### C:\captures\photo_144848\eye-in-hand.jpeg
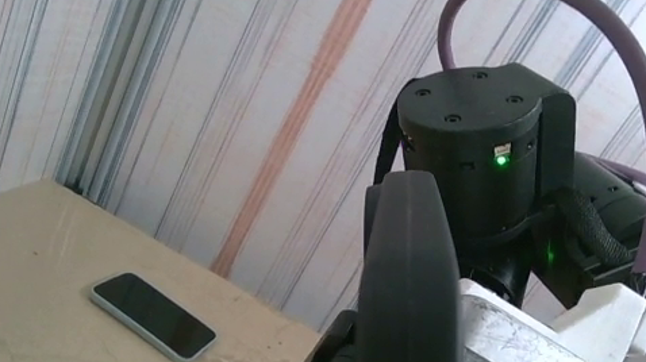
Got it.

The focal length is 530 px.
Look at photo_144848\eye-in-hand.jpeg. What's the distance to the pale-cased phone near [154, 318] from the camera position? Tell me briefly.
Maybe 64.0 cm.
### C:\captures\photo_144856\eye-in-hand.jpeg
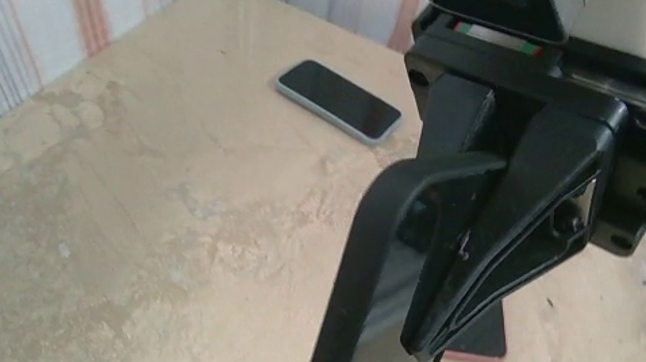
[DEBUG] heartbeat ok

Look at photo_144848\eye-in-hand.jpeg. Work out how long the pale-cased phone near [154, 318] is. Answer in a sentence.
It's about 15.2 cm long.
